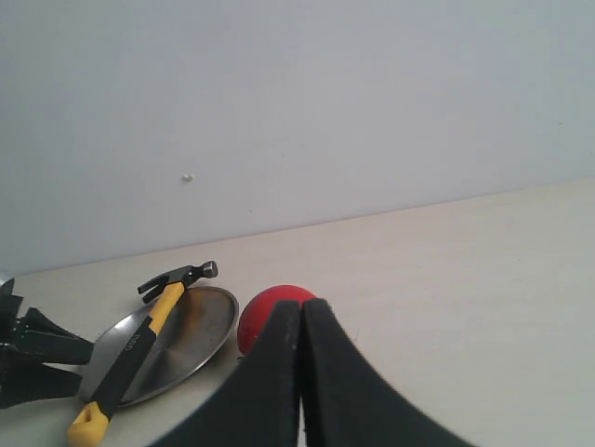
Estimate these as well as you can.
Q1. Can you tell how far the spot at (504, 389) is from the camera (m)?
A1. The camera is 0.354 m from the spot at (504, 389).

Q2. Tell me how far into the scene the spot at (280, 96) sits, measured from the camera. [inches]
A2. About 24.8 in.

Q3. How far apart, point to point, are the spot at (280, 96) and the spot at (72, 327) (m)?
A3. Looks like 0.453 m.

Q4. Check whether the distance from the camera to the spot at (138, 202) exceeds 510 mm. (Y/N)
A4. Y

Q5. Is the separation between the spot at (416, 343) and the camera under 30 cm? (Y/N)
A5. N

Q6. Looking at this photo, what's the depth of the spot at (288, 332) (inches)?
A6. That's 3.8 in.

